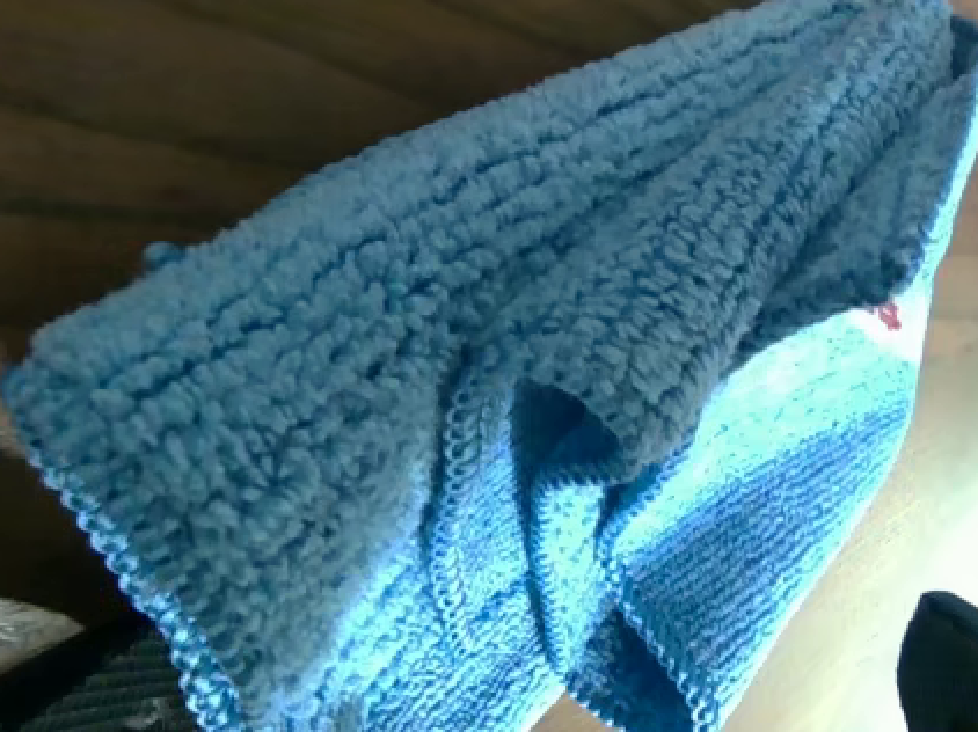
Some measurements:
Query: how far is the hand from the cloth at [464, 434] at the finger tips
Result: 3.6 centimetres
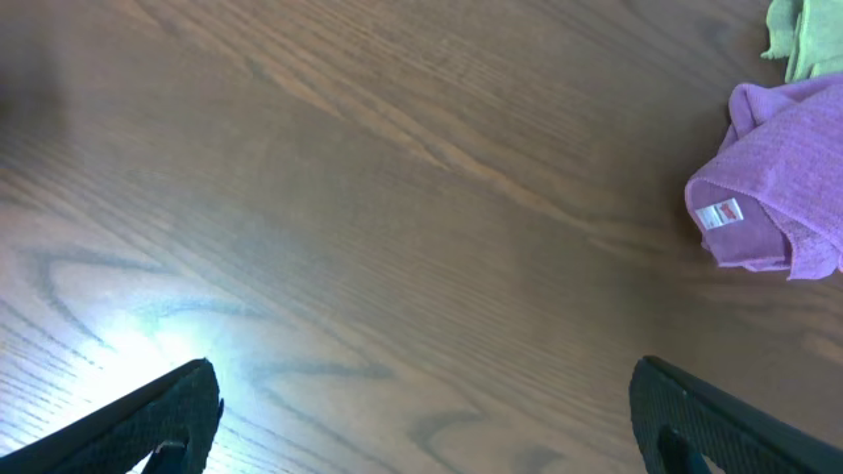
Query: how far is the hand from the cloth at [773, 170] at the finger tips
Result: 40.4 centimetres
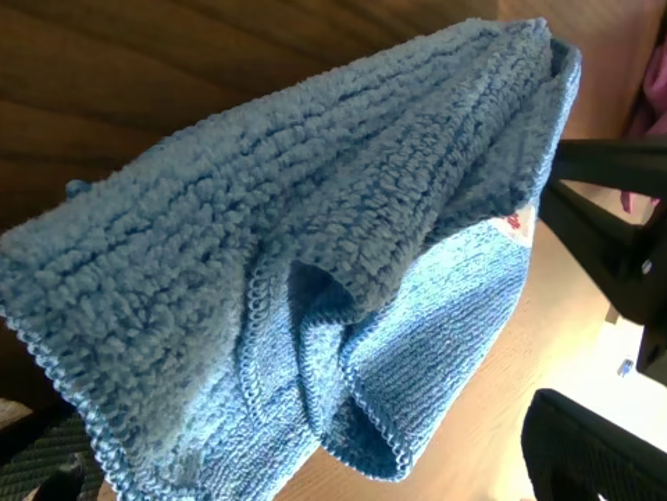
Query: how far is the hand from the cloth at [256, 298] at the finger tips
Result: 3.6 centimetres
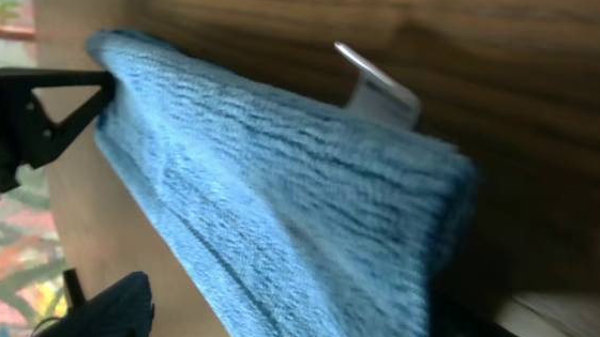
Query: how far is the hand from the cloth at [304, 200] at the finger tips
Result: 3.0 centimetres
